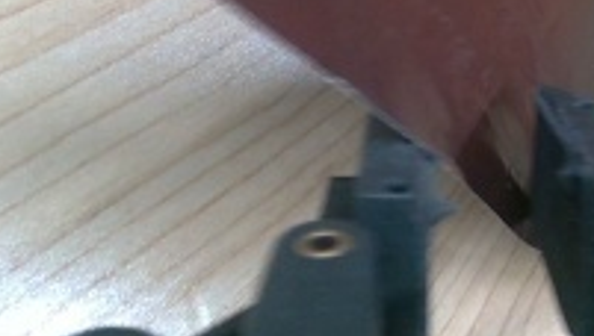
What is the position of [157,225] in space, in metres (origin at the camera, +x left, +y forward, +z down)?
(0.025, 0.126, 0.010)

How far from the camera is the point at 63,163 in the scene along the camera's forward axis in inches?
5.04

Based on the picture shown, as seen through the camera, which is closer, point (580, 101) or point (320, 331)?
point (320, 331)

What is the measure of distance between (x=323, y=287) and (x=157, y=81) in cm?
8.4

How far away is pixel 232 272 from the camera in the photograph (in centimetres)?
12.5

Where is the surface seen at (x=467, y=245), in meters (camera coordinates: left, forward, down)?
(-0.036, 0.134, 0.017)

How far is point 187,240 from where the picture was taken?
0.13 metres

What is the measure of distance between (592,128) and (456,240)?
5.3 centimetres

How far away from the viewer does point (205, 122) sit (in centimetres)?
13.6

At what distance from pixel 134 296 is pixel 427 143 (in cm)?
6.1

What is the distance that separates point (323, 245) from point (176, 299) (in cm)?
5.6

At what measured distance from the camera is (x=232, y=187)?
5.19 inches

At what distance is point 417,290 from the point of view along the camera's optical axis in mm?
77

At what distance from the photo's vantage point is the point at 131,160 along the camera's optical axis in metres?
0.13

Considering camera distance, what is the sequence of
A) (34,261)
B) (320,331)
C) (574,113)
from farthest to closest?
(34,261)
(574,113)
(320,331)

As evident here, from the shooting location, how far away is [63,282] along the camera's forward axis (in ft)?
0.40

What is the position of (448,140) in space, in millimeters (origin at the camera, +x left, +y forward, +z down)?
(-22, 94, -4)

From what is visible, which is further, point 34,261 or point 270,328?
point 34,261

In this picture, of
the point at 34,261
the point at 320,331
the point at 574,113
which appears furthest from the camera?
the point at 34,261

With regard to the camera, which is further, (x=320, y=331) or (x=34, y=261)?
(x=34, y=261)

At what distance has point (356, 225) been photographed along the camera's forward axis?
7.5cm

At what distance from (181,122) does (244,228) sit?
1.00 inches

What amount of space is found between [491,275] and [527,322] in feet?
0.04
